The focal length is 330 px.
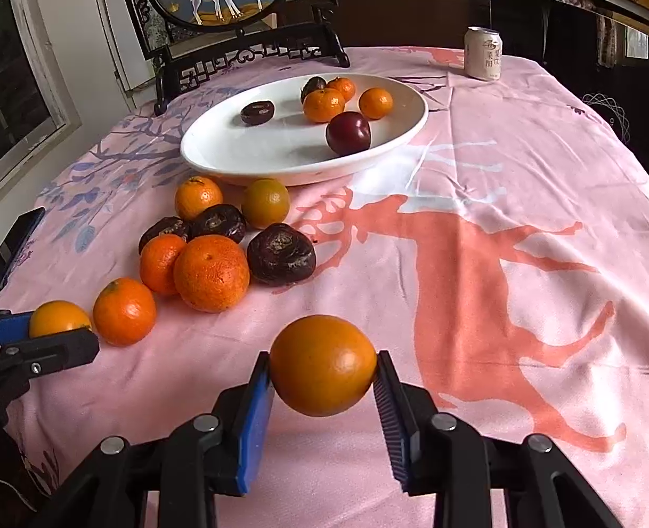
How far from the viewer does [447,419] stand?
2.88 inches

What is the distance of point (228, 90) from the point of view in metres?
0.516

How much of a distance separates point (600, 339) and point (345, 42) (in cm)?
132.1

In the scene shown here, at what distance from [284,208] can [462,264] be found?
126 millimetres

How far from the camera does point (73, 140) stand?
1.027 metres

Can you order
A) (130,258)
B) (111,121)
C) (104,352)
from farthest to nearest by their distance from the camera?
(111,121) > (130,258) > (104,352)

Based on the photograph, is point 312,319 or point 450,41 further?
point 450,41

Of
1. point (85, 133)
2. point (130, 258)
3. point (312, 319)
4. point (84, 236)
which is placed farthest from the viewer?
point (85, 133)

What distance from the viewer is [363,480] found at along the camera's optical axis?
112 mm

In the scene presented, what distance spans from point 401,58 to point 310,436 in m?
0.653

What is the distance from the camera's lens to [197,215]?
235 millimetres

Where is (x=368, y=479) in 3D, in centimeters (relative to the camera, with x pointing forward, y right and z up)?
(11.2, 1.8, -8.8)

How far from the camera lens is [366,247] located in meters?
0.212

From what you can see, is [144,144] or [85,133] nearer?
[144,144]

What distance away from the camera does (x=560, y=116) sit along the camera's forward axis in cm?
31.5

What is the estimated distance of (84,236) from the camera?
0.284 metres

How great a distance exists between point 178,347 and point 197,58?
2.038 ft

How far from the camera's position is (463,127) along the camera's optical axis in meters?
0.309

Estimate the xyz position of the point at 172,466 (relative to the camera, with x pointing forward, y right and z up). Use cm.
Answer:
(5.6, -3.4, -4.4)

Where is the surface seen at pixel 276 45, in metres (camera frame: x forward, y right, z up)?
(0.557, -0.097, 0.446)

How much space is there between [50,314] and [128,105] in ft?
5.347

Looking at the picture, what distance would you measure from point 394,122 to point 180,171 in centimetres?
23.7
